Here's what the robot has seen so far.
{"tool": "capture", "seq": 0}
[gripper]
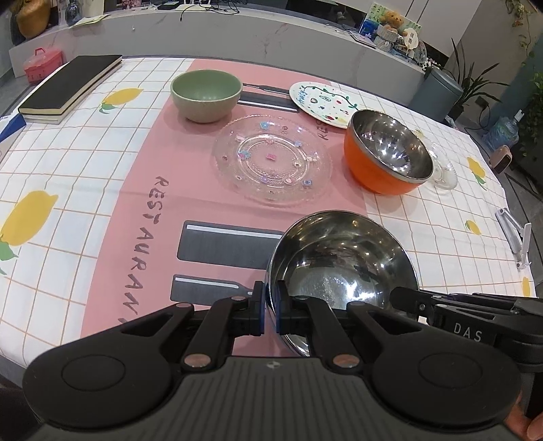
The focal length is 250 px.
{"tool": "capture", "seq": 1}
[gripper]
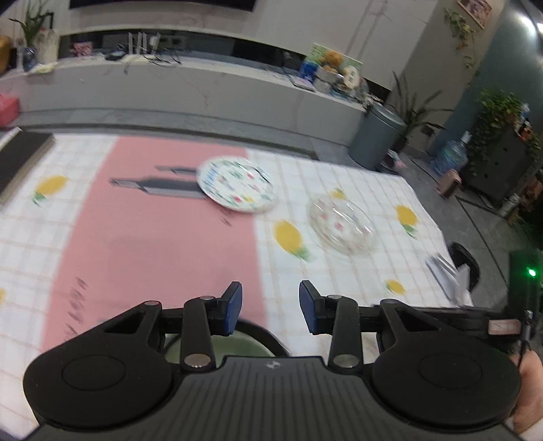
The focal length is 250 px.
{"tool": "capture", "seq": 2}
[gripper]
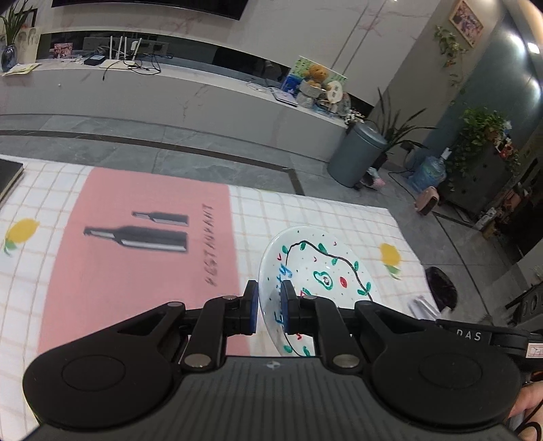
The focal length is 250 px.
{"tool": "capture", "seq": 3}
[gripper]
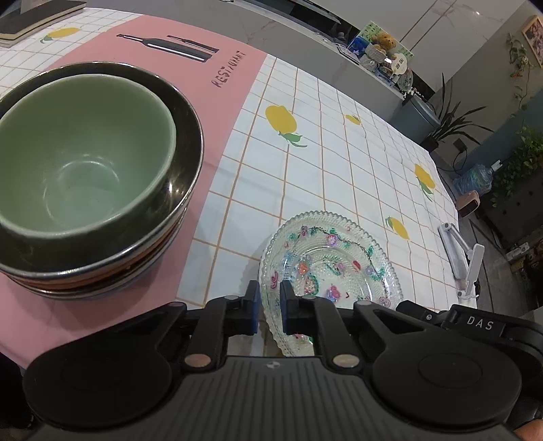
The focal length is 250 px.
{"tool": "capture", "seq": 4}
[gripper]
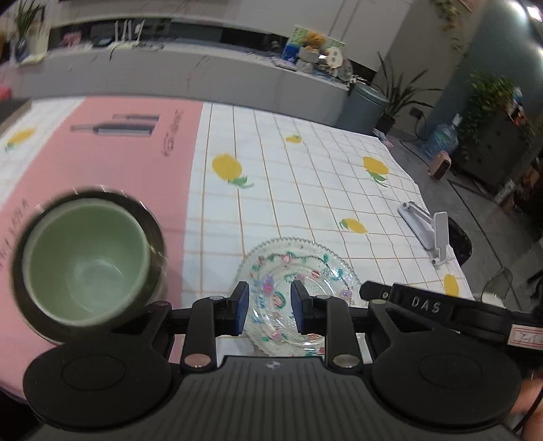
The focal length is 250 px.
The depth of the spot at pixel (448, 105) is 70 inches.
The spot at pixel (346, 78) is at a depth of 59 inches.
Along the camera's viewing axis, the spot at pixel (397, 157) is 69 inches out.
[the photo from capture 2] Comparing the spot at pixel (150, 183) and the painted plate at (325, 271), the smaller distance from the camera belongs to the painted plate at (325, 271).
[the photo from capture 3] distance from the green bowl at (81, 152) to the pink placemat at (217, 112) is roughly 7 inches
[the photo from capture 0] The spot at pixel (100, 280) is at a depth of 8 inches.
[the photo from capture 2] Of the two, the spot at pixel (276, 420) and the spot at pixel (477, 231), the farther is the spot at pixel (477, 231).
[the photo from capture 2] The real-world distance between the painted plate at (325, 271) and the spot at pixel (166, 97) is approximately 53 inches.
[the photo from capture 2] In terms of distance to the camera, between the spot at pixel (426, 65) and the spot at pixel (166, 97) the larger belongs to the spot at pixel (426, 65).
